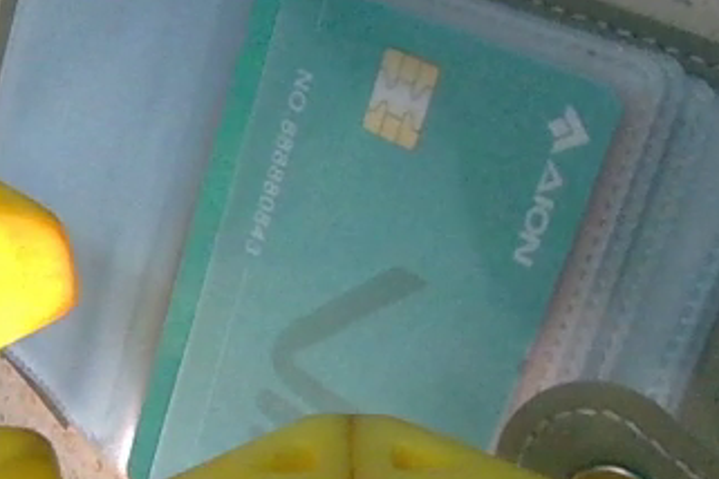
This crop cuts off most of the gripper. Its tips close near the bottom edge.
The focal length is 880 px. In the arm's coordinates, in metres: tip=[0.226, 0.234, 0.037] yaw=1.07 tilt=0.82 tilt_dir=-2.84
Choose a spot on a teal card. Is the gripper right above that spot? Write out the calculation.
Teal card: pixel (406, 166)
Spot straight below the gripper: (438, 428)
Gap right in the picture ~ -0.003 m
Gap up in the picture ~ 0.032 m
Picture right, in the arm's axes = (cos(yaw), sin(yaw)) = (cos(1.07), sin(1.07)) = (0.480, 0.877)
Picture up, in the arm's axes = (-sin(yaw), cos(yaw)) = (-0.877, 0.480)
Move = gap right * picture right + gap up * picture up = -0.003 * (0.480, 0.877) + 0.032 * (-0.877, 0.480) = (-0.030, 0.013) m
New position = tip + move = (0.226, 0.234) + (-0.030, 0.013) = (0.196, 0.247) m
Distance to move = sqrt((-0.030)**2 + 0.013**2) = 0.033 m
Lined up (within 0.02 m)? 0.033 >= 0.02, so no
